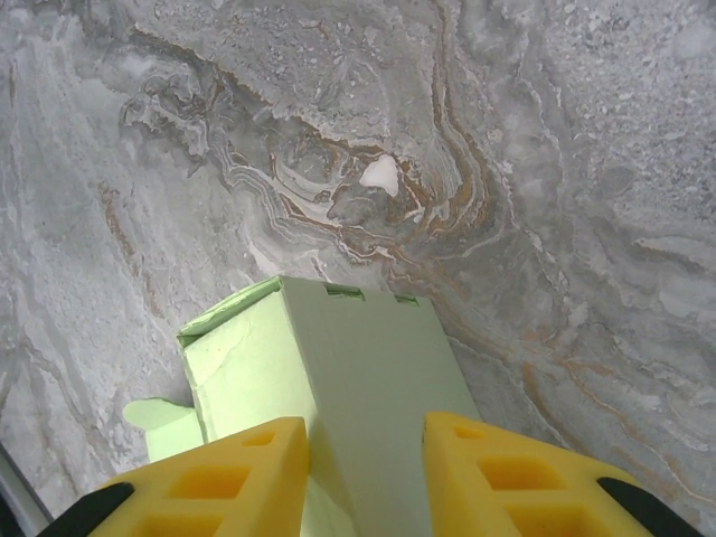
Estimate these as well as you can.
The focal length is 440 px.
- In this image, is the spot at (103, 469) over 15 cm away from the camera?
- Yes
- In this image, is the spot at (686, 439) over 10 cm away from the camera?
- Yes
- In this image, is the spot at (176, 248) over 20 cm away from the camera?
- Yes
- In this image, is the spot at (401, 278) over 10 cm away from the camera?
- Yes
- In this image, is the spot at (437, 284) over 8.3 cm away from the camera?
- Yes
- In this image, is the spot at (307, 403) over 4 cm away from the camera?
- Yes
